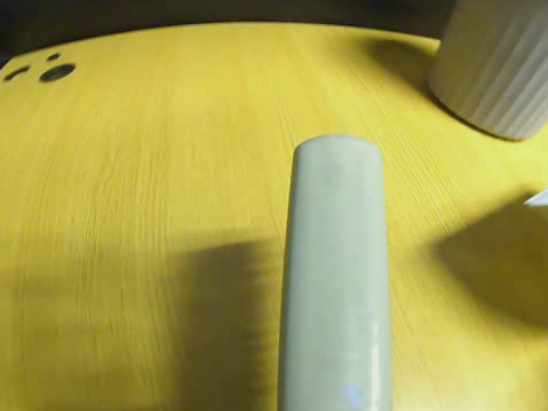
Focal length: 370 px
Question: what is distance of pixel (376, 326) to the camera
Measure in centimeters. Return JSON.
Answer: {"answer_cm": 10.7}

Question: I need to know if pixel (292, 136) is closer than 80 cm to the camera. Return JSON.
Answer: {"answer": true}

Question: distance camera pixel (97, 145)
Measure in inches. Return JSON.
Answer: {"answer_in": 12.5}

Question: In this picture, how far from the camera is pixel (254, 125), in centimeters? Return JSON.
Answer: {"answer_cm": 34.6}

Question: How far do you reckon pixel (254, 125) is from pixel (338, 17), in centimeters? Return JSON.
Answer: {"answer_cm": 36.7}

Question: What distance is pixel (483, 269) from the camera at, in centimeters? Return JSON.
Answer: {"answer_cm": 25.3}

